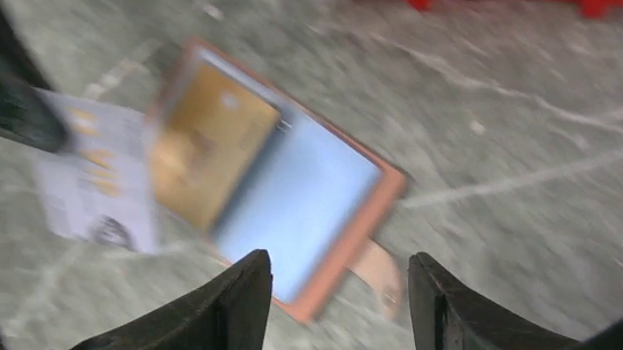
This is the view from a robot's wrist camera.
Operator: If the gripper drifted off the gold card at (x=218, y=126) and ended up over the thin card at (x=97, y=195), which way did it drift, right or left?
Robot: left
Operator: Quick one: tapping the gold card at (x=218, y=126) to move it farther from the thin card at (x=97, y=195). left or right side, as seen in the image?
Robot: left
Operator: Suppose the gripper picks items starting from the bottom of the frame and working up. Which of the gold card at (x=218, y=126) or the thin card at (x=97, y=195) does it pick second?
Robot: the gold card
